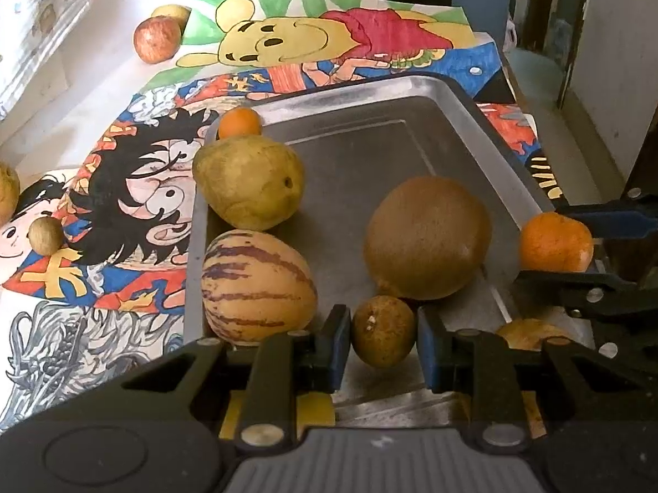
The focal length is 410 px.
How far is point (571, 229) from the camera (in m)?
0.175
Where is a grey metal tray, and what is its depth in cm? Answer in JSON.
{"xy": [379, 141], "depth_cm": 29.0}
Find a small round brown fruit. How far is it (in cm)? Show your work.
Pixel: (382, 332)
Edges: (383, 294), (383, 369)
Size in the image = 369 - 294 = 75 px
Actual size ~ 2.7 cm
Depth = focal length * actual size / size in the image = 410 * 2.7 / 75 = 14.8 cm
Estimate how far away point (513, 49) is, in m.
2.077
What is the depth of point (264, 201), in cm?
20.9
